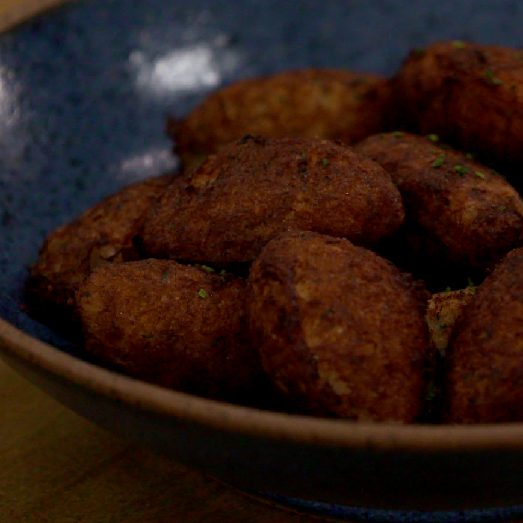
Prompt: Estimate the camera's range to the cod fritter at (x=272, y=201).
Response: 10.8 inches

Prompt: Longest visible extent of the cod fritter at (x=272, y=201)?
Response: 2.4 inches

